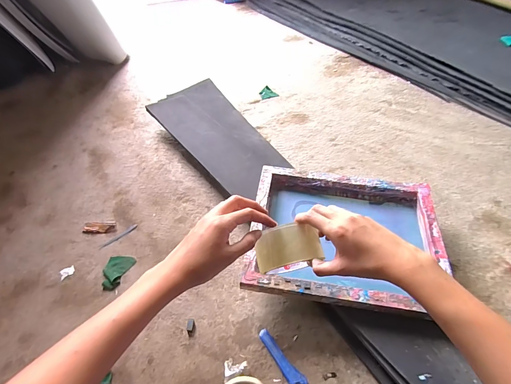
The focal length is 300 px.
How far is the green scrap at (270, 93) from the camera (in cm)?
125.5
